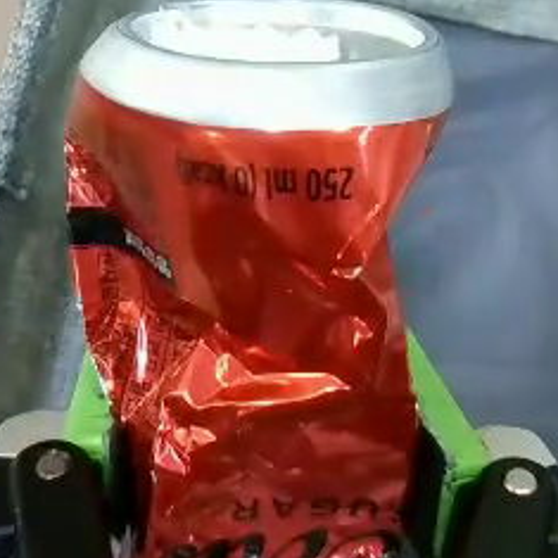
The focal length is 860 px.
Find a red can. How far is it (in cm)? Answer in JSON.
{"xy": [252, 134], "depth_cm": 10.1}
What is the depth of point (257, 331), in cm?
11.1
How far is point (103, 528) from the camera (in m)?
0.091
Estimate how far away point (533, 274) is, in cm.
29.1
